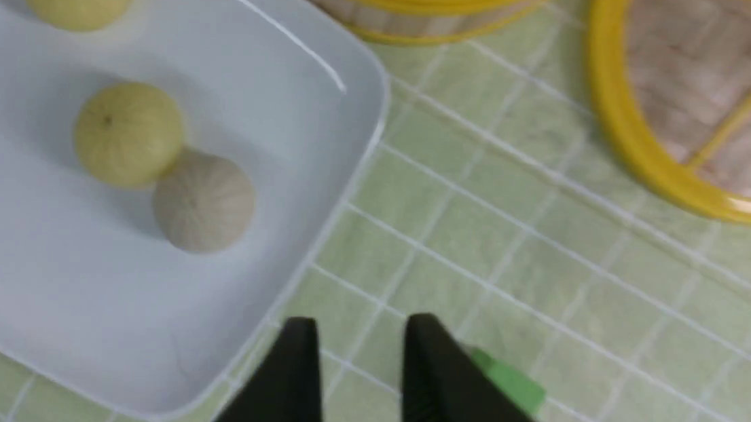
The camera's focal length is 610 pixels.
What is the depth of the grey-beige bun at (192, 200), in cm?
31.7
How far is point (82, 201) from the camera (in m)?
0.347
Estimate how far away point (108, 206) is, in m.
0.348
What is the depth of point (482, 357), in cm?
34.4
